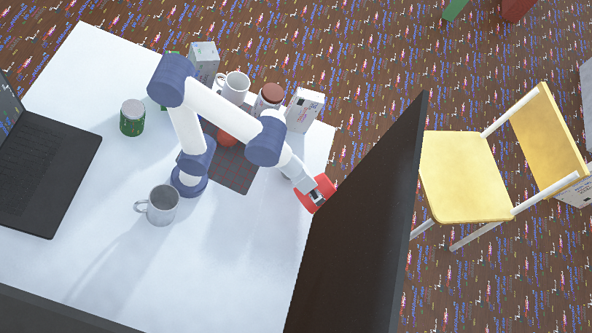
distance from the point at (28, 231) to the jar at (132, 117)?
About 0.39 m.
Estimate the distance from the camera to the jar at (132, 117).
About 1.39 m.
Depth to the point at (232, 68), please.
About 2.66 m.
